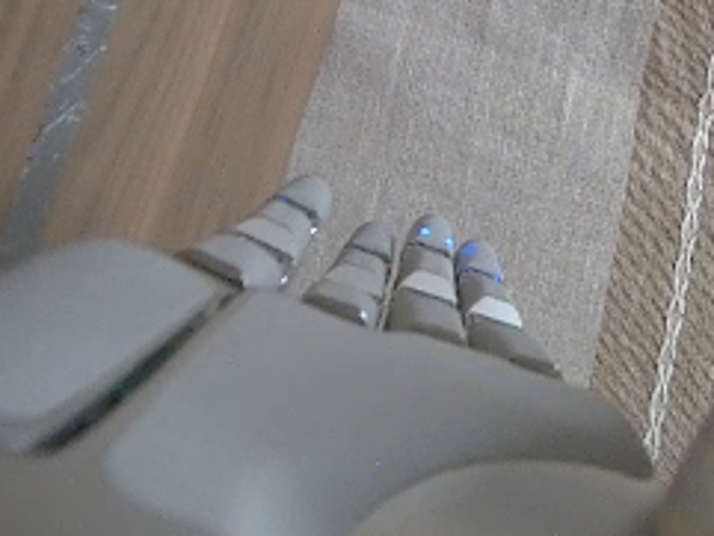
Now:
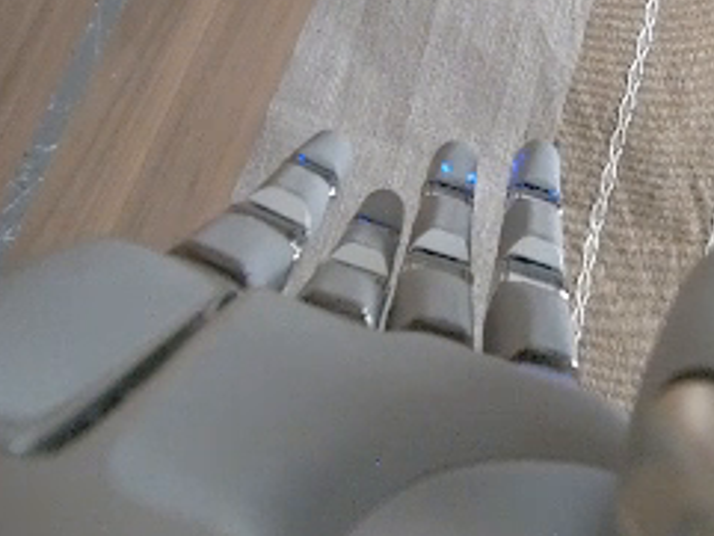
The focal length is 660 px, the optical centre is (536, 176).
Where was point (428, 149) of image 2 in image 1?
[513, 47]
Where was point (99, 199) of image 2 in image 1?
[171, 87]
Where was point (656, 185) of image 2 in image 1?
out of view
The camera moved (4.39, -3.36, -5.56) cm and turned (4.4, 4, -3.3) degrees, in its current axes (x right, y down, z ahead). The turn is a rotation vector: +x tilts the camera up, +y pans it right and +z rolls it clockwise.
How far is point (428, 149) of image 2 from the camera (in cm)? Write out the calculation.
Match in image 1: (513, 47)
Lens distortion: small, but non-square pixels can throw off triangulation
Depth ≈ 55.5 cm
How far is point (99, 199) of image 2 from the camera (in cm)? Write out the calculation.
Match in image 1: (171, 87)
Lens distortion: small, but non-square pixels can throw off triangulation
Depth ≈ 32.5 cm
